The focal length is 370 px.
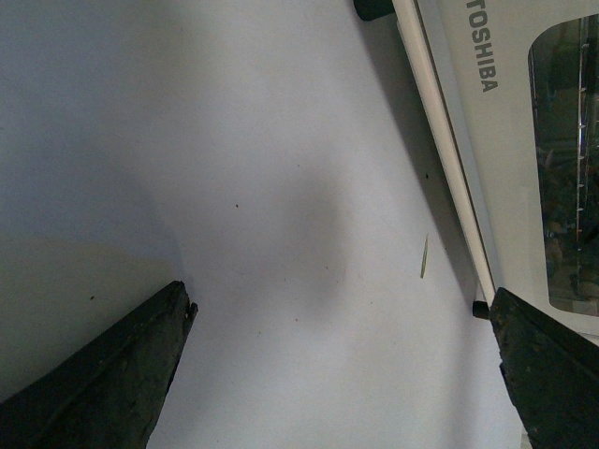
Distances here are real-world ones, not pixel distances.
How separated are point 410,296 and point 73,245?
0.203 m

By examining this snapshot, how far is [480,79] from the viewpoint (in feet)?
0.511

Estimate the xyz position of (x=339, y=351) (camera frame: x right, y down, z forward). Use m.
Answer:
(0.018, 0.055, 0.170)

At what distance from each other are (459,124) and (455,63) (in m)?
0.032

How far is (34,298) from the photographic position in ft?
0.242

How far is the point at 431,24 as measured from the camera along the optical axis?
0.145 m

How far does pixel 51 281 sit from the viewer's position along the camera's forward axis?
0.076m

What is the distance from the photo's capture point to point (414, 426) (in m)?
0.255

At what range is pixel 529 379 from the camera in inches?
3.28

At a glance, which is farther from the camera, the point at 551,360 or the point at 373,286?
the point at 373,286

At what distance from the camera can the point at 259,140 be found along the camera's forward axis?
0.399 ft

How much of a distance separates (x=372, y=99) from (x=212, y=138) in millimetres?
105

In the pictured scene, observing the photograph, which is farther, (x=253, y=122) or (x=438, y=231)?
(x=438, y=231)

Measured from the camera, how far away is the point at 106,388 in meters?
0.066

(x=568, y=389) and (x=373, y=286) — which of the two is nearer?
(x=568, y=389)

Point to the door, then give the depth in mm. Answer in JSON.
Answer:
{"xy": [505, 140], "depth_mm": 175}

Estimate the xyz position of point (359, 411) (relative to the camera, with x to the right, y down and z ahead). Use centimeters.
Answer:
(3.1, 9.2, 18.8)

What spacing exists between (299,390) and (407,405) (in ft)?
0.435
